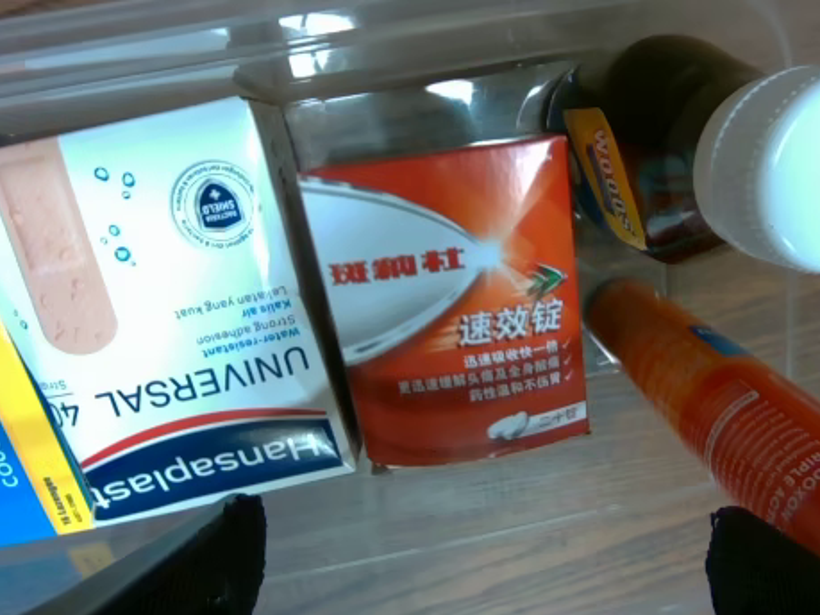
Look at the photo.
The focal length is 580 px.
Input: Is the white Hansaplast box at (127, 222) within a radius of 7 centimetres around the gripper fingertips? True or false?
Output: false
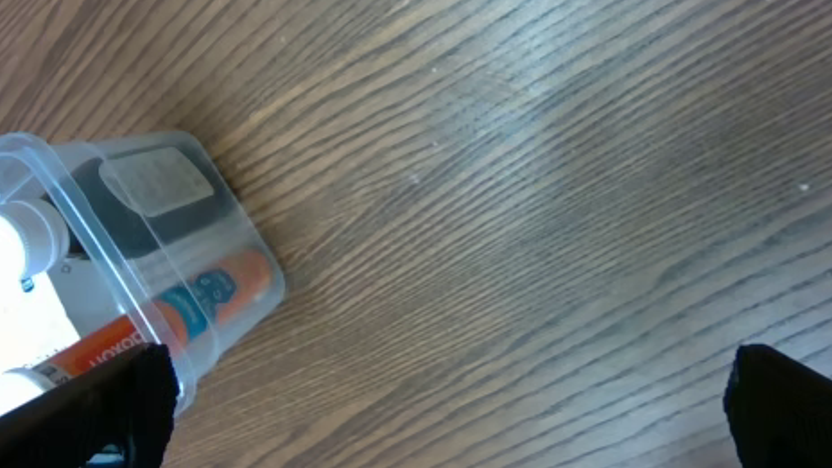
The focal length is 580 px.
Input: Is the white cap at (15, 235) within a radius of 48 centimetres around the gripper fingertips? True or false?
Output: true
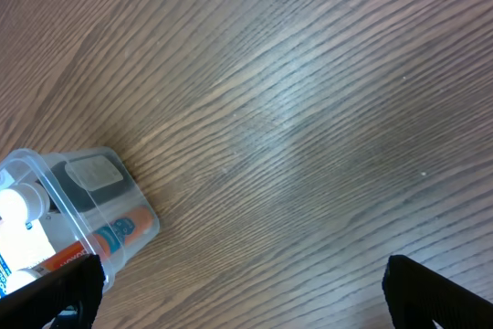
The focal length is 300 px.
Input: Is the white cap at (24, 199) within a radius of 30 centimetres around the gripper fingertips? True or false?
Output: true
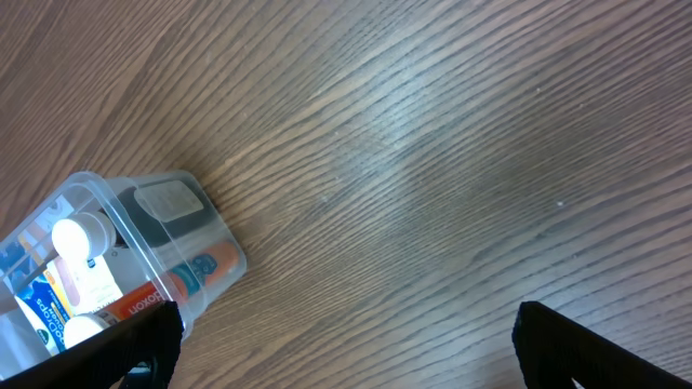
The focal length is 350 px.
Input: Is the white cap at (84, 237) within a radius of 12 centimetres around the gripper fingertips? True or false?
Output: false
